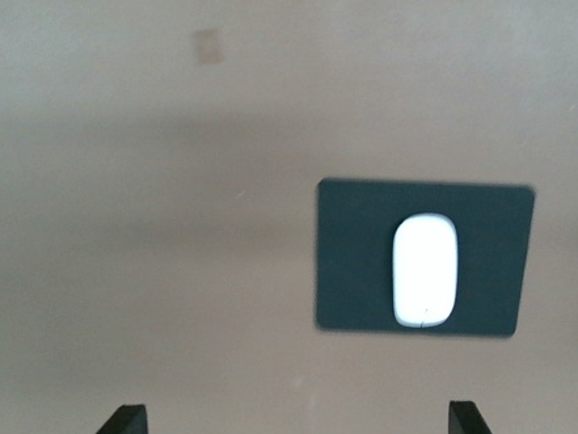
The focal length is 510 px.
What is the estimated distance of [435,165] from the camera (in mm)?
467

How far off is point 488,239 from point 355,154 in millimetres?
155

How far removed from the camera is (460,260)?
0.491 m

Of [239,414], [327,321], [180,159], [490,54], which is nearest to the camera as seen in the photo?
[490,54]

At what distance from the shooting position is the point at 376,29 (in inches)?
17.30

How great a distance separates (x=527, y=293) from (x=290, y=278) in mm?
240

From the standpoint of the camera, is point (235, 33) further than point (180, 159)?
No

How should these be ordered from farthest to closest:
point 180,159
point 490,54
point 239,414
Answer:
point 239,414, point 180,159, point 490,54

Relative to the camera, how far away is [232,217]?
0.504m

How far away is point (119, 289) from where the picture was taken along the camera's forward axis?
0.541m

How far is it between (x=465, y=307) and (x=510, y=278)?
53 millimetres

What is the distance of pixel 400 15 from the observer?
43.3 centimetres

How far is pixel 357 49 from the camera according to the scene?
44.6 cm

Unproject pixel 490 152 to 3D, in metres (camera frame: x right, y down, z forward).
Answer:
(0.188, -0.060, 0.458)

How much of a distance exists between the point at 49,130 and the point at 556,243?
1.640 ft

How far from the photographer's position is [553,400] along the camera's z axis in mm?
523

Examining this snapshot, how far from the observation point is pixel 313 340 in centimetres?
53.4

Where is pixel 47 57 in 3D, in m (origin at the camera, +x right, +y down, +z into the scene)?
(-0.218, -0.145, 0.480)

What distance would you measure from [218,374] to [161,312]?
91 millimetres

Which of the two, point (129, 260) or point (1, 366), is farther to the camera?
point (1, 366)

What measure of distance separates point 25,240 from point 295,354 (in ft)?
0.983

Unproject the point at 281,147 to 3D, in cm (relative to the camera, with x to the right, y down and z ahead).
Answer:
(-0.7, -6.5, 47.9)

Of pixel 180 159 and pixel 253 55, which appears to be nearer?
pixel 253 55
